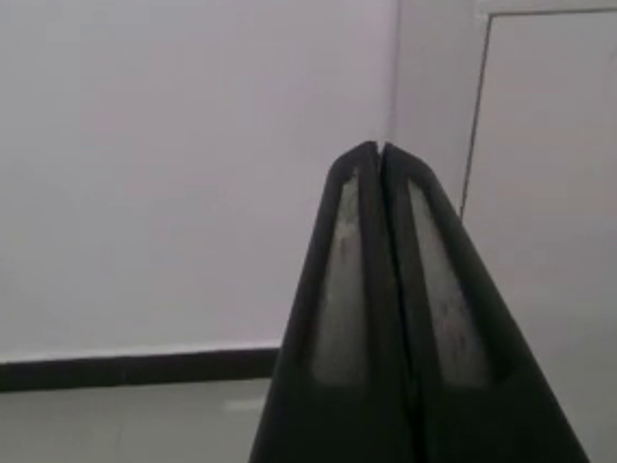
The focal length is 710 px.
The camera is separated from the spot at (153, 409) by 1112 mm.
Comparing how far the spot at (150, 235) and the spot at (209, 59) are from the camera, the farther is the spot at (150, 235).
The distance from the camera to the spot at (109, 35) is 734 mm.
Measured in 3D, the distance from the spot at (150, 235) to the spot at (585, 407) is 560 mm.
